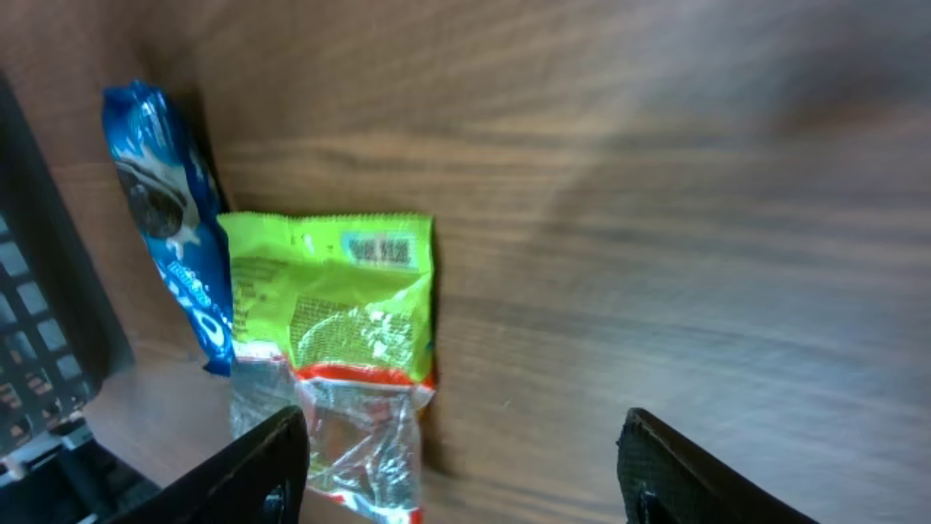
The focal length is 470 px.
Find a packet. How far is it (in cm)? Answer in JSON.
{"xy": [330, 274], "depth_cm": 22.5}
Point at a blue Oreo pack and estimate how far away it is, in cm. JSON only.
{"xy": [166, 181], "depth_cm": 25.2}
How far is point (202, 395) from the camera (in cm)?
41.7
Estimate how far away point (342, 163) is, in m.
0.219
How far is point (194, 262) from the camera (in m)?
0.267
